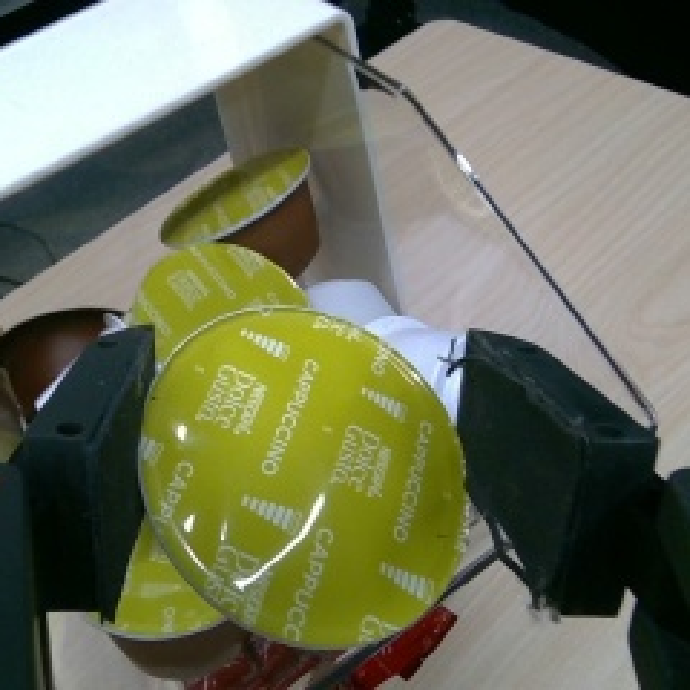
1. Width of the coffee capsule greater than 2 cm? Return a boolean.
true
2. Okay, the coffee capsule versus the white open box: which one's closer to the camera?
the coffee capsule
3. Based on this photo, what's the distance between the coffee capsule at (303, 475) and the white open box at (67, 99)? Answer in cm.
11.4 cm
